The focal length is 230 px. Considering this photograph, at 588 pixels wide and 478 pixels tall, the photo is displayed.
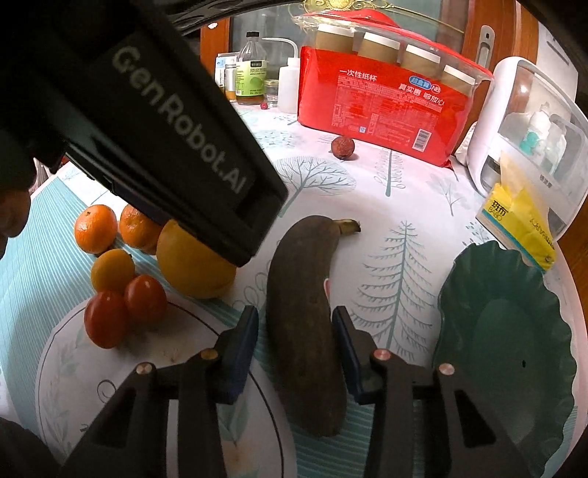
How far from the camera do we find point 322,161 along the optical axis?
263 millimetres

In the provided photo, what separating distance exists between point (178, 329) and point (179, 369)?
5.8 cm

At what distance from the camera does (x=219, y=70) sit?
0.444 metres

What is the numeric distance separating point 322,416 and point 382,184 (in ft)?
0.795

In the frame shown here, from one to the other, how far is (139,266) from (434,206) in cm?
30.7

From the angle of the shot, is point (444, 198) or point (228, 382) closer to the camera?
point (228, 382)

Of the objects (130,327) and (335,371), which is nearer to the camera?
(335,371)

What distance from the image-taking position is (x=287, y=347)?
0.094 meters

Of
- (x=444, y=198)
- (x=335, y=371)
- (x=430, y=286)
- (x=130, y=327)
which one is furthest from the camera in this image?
(x=444, y=198)

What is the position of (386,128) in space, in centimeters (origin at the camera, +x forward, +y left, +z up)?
(29.9, -14.6, 19.9)

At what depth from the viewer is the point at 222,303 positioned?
0.436 ft

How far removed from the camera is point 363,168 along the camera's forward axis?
264 mm

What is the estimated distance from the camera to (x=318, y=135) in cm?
32.8

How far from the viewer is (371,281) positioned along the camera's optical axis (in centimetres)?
15.3

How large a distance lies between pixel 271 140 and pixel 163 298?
0.880 feet

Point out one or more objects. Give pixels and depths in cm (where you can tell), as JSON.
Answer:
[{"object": "dark green plate", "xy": [514, 342]}, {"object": "blackened banana", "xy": [306, 324], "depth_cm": 9.9}, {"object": "white appliance", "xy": [529, 140]}, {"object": "yellow tissue pack", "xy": [517, 224]}, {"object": "orange", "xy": [193, 268], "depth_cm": 10.7}]

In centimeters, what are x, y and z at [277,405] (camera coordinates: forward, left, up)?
(9.7, 0.9, -7.9)

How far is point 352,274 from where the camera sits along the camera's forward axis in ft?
0.510
